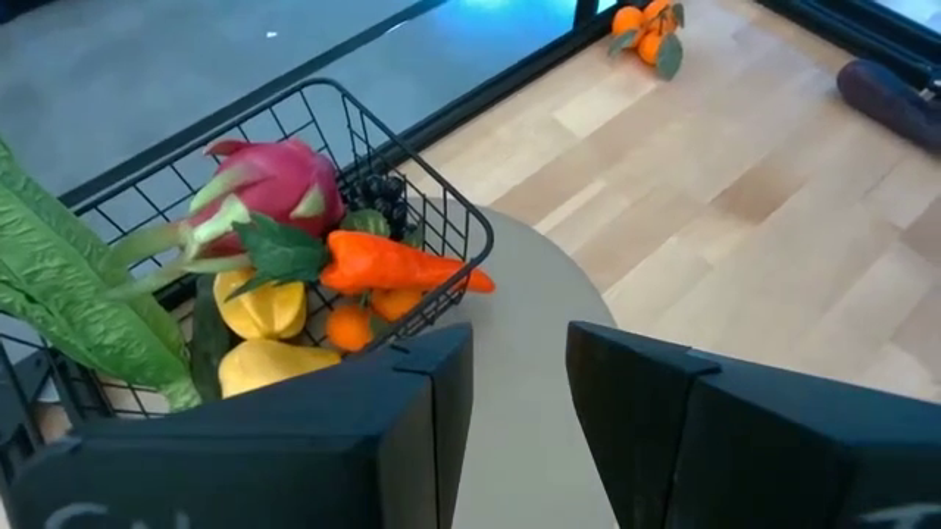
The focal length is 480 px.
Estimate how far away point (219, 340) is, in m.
0.38
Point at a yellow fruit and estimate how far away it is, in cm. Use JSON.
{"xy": [266, 315], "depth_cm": 36.8}
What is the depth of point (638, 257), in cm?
44.5
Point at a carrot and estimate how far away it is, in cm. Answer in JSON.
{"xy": [377, 263], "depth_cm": 31.9}
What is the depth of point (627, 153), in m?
0.50
